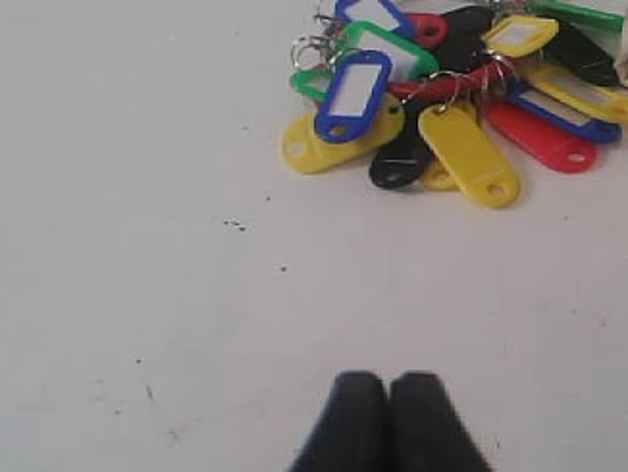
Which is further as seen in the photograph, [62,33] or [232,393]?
[62,33]

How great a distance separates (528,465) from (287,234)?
0.11m

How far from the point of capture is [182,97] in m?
0.38

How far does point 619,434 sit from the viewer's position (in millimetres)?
257

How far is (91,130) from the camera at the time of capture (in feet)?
1.22

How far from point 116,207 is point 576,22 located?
195 millimetres

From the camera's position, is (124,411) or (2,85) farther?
(2,85)

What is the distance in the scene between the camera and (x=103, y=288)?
31.2 centimetres

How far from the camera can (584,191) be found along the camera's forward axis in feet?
1.06

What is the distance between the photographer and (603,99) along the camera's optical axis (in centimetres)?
35.1

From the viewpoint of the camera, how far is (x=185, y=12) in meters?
0.42

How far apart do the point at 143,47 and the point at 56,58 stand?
3.6 cm

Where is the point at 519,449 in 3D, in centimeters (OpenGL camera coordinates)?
(5.5, -5.8, -25.6)

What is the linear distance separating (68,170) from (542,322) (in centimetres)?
18.1

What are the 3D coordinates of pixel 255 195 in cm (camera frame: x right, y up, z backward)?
(-2.1, 1.4, -33.8)

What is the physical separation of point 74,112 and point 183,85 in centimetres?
4.4

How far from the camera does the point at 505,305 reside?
0.957 feet

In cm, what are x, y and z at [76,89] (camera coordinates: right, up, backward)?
(-9.6, 6.0, -39.1)

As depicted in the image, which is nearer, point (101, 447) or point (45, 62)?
point (101, 447)

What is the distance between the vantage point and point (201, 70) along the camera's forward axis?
1.290 ft

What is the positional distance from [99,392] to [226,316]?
43mm
